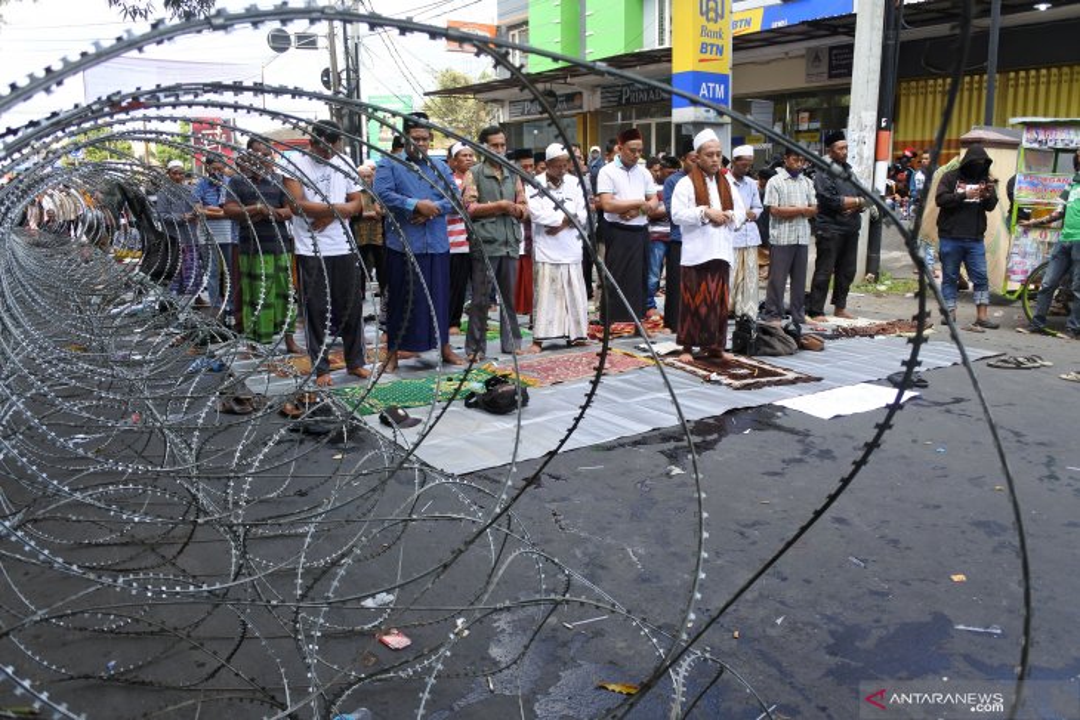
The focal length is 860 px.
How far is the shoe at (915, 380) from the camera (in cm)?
663.5
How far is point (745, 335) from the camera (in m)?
7.703
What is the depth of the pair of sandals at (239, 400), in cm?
610.9
